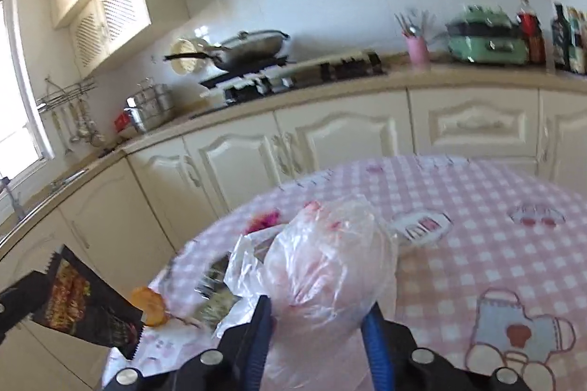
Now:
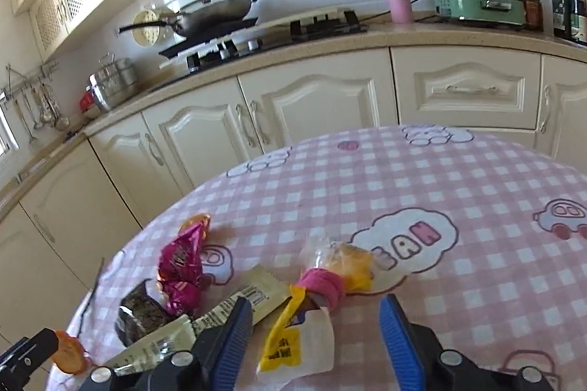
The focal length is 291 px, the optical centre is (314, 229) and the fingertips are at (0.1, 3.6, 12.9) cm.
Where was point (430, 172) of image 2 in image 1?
[435, 189]
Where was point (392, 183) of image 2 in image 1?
[407, 196]
